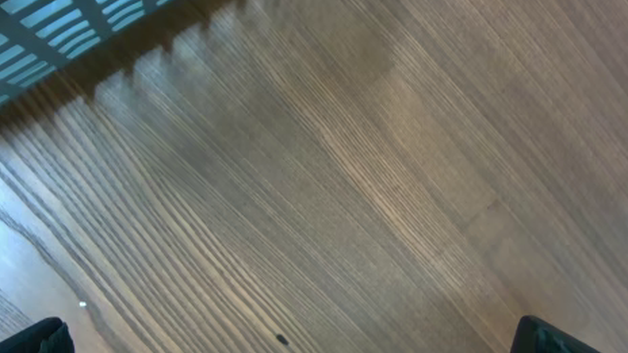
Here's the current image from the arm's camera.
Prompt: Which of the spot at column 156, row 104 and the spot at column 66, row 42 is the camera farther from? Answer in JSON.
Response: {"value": "spot at column 156, row 104"}

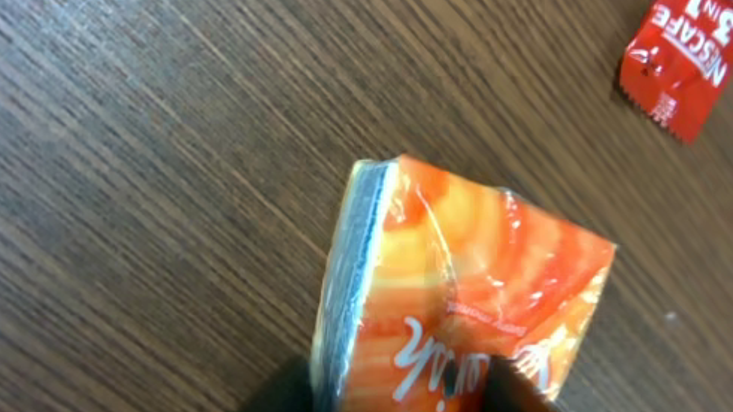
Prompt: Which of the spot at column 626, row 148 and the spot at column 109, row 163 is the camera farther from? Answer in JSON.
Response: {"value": "spot at column 626, row 148"}

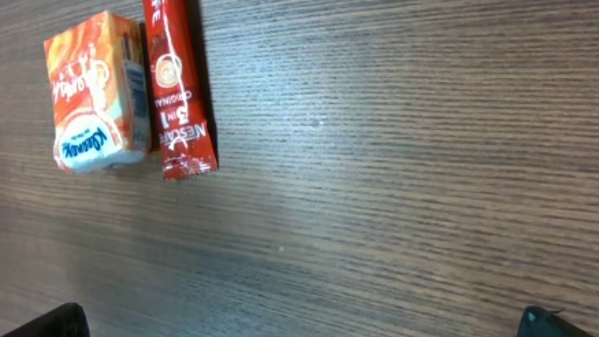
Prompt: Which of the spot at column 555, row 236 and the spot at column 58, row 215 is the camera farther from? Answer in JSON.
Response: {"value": "spot at column 58, row 215"}

